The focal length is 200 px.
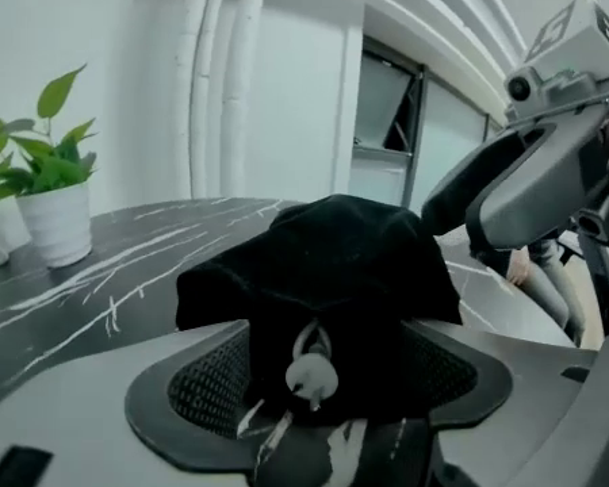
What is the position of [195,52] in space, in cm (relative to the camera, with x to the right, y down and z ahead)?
(-36.5, -59.5, 45.4)

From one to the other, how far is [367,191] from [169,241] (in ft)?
5.167

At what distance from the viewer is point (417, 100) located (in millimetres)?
1367

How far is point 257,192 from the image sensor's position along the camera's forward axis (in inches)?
36.25

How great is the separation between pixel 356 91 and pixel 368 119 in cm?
73.1

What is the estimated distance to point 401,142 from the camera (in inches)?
64.17

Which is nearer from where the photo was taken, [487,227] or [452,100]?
[487,227]

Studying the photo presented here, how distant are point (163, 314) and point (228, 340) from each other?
137 millimetres

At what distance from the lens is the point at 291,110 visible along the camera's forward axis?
2.693ft

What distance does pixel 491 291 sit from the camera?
201 mm

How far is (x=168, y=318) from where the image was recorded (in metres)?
0.157

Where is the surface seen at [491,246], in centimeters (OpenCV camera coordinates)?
(7.1, 0.3, 6.0)

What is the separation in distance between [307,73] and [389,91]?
1028 mm

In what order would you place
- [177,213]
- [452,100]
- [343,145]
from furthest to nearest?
1. [452,100]
2. [343,145]
3. [177,213]

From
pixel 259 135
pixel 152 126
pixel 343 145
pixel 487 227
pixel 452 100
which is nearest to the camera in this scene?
pixel 487 227

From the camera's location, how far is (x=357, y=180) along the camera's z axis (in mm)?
1523

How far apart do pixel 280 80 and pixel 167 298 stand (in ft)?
3.105

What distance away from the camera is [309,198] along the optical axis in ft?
3.502

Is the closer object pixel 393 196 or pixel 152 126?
pixel 152 126

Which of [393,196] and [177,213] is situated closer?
[177,213]

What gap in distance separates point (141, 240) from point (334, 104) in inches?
40.04

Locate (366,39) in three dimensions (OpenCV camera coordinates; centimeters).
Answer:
(40.1, -140.7, 97.9)

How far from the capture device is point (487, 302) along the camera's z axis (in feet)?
0.604
